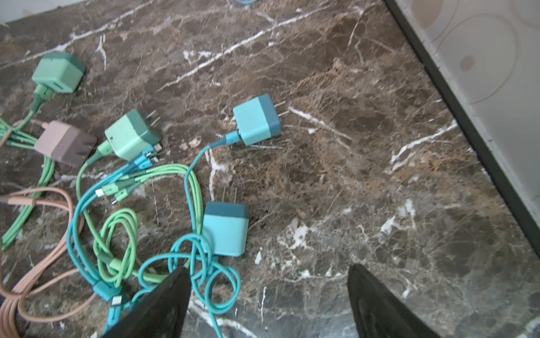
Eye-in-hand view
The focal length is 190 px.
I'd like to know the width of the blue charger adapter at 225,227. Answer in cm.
4.3cm
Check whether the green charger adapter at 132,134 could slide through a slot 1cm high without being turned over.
nope
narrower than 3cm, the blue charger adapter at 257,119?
nope
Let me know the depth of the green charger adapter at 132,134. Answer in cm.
21.4cm
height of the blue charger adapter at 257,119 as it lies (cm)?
2.7cm
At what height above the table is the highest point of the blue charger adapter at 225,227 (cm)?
2.5cm
